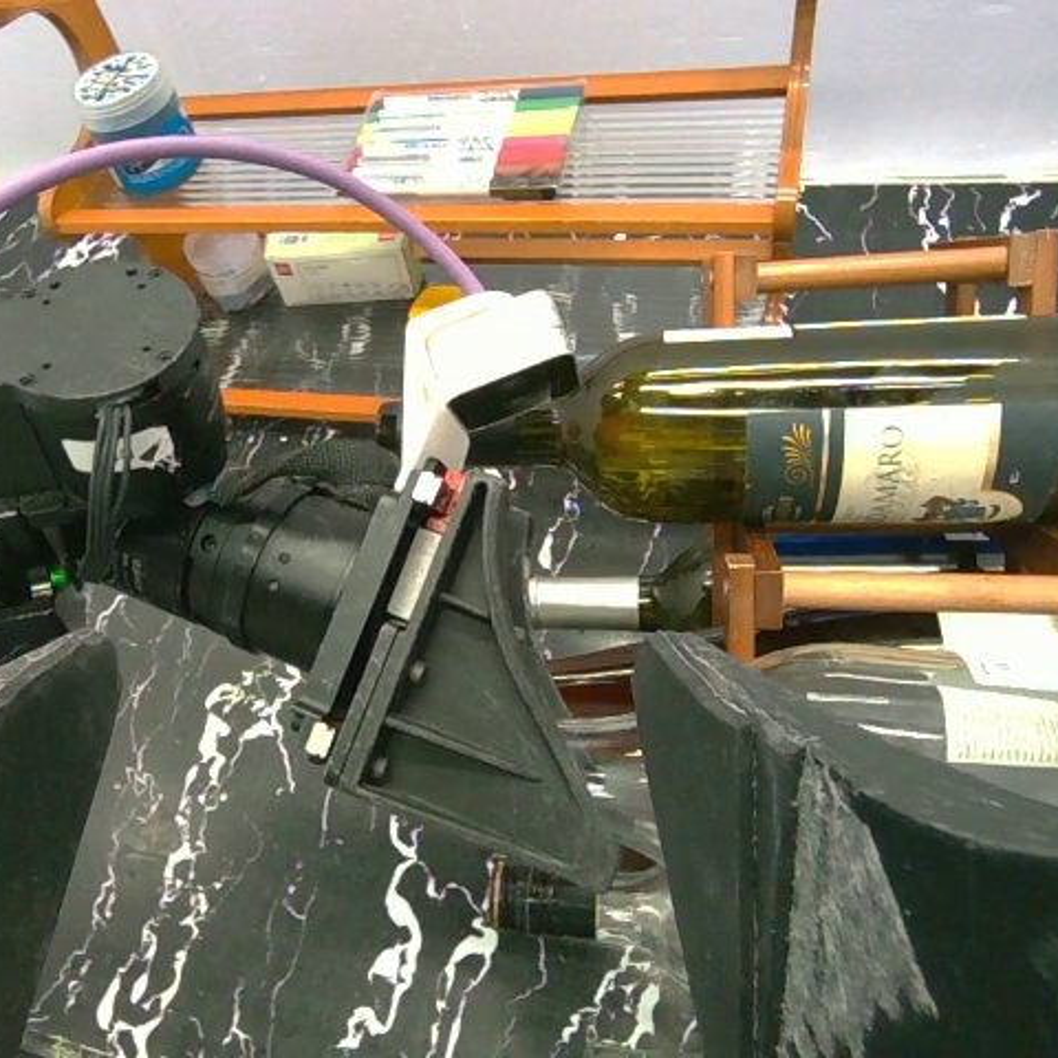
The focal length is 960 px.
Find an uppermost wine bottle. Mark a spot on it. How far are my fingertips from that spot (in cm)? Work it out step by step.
Where the fingertips would meet: pixel (376, 652), depth ≈ 14.9 cm
Uppermost wine bottle: pixel (1045, 417), depth ≈ 31.2 cm
Ahead = object depth - fingertip depth = 31.2 - 14.9 = 16.3 cm
Right of the fingertips ≈ 21.2 cm
Down from the fingertips ≈ -5.8 cm
Total distance = √(ahead² + right² + down²) = √(16.3² + 21.2² + (-5.8)²) = 27.4 cm
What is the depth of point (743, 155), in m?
0.554
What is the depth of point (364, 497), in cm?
31.4
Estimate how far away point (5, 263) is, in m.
0.924
